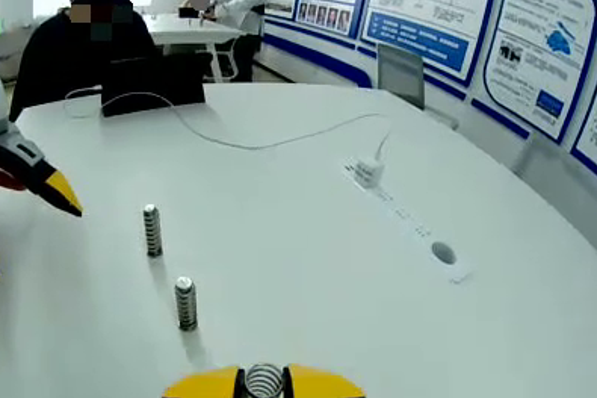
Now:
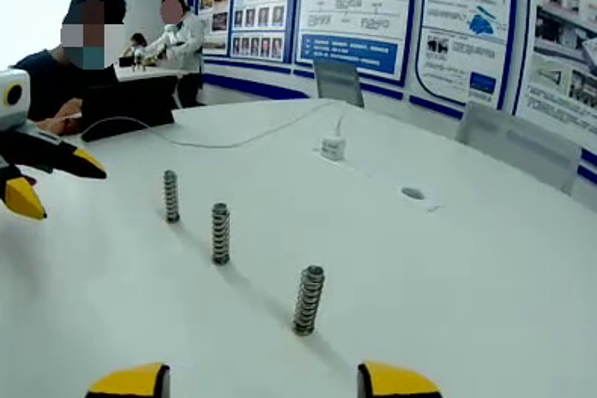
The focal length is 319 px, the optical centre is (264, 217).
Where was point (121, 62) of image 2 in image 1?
[180, 13]
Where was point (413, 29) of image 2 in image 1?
[487, 30]
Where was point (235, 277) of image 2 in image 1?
[197, 346]
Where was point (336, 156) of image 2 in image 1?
[369, 183]
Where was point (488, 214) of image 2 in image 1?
[520, 292]
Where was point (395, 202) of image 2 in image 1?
[420, 260]
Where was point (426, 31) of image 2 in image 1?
[501, 34]
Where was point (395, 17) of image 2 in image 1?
[470, 13]
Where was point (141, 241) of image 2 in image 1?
[115, 277]
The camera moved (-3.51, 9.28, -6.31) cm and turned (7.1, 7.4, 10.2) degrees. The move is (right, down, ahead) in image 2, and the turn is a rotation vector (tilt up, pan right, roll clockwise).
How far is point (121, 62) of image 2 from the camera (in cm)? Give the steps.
Same point in image 1: (180, 13)
Lens distortion: too large to triangulate
Estimated depth ~ 286.4 cm
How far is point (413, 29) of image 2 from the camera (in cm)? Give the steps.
Same point in image 1: (487, 30)
Lens distortion: too large to triangulate
Estimated depth ~ 177.8 cm
